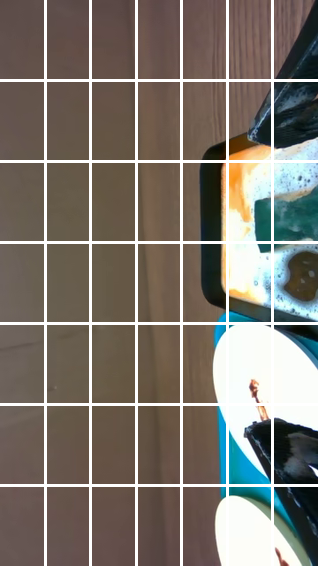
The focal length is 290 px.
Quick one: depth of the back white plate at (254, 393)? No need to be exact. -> 37 cm.
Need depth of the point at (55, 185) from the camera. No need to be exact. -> 53 cm.
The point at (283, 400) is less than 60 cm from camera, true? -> Yes.
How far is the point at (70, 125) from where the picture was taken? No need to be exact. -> 53 cm.
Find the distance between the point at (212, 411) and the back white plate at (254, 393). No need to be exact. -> 13 cm.
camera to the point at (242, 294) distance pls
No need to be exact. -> 35 cm.
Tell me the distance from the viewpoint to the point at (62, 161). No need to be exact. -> 54 cm.
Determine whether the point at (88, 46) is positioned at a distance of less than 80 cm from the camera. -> Yes.
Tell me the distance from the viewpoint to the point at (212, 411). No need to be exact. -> 48 cm.
